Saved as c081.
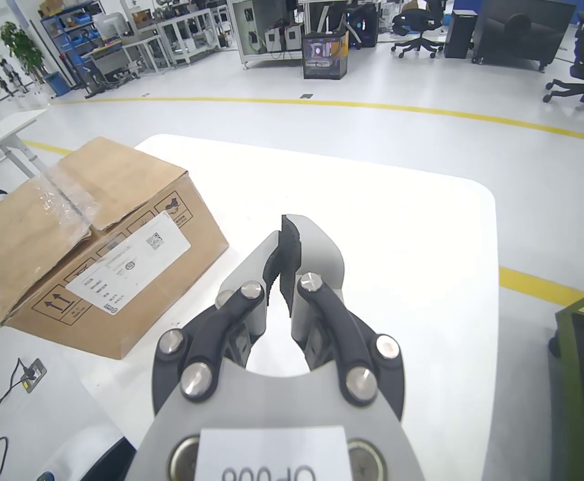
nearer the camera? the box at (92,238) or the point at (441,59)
The box at (92,238)
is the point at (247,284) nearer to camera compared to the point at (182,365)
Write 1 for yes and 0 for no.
0
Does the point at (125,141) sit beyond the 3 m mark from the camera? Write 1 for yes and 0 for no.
0
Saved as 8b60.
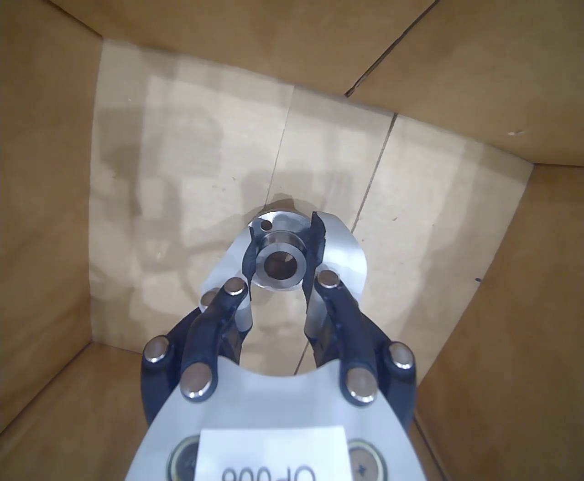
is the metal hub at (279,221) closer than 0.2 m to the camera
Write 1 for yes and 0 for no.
1
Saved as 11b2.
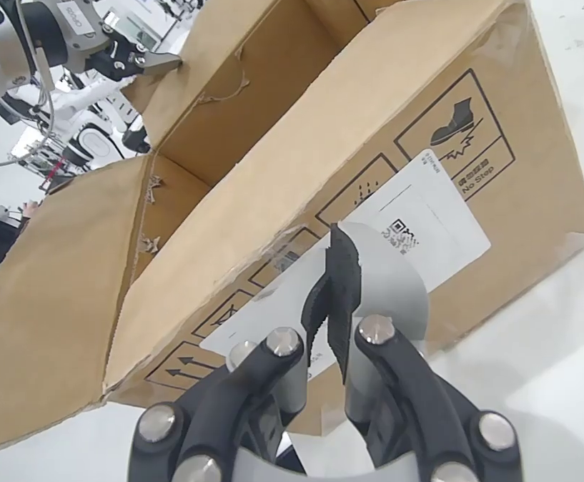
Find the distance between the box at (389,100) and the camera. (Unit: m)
0.12 m
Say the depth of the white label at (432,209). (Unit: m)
0.14 m
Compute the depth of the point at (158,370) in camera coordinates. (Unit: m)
0.16 m
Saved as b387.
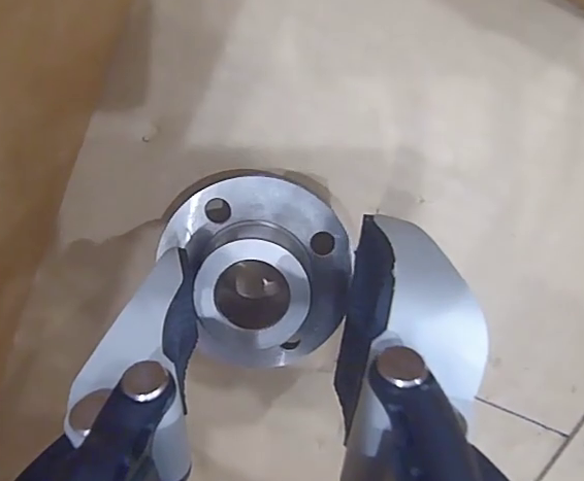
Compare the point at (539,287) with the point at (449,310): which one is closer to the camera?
The point at (449,310)
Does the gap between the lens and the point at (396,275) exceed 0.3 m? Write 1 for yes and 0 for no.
0
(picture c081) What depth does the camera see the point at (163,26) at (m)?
3.67 m
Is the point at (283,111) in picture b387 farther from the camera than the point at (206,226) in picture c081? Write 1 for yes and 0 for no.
0
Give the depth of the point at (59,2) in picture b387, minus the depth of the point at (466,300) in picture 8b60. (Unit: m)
-0.07 m
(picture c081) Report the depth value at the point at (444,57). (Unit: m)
2.44 m
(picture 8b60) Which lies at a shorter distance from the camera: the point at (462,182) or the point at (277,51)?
The point at (277,51)
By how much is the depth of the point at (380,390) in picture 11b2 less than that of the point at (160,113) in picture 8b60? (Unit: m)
0.05 m
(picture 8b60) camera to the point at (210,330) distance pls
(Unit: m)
0.07 m
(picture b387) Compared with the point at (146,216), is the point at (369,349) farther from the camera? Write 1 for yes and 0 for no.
0
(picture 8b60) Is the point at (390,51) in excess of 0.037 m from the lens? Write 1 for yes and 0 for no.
1
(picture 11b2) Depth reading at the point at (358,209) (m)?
0.13 m
